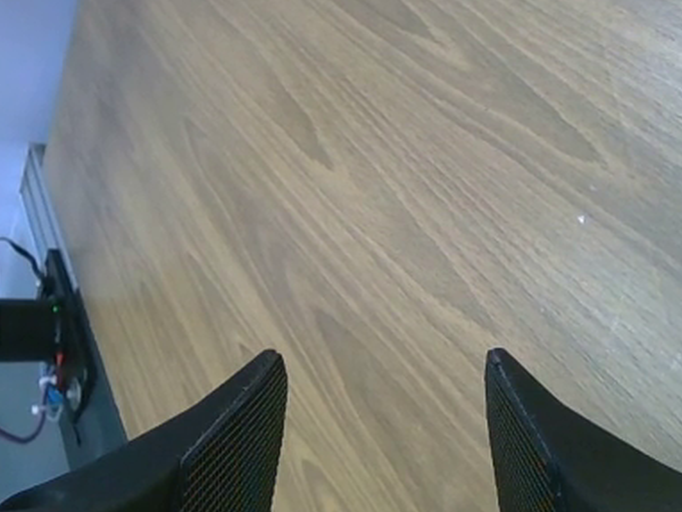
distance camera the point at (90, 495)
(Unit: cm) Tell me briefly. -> The z-distance from the camera to the point at (90, 495) is 7.9 centimetres.
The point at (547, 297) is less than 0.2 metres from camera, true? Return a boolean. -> false
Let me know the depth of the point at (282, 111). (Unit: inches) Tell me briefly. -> The point at (282, 111) has a depth from the camera of 15.6 inches.
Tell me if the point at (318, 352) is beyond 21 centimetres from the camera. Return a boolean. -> true
